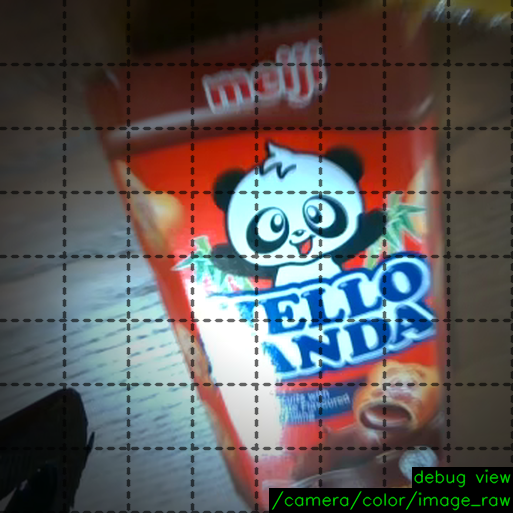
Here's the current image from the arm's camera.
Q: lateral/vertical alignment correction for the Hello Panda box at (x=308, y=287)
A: Right by 0.1 cm, then up by 1.9 cm.
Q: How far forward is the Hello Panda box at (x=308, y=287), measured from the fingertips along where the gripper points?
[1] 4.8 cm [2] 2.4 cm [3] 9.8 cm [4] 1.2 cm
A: [2]
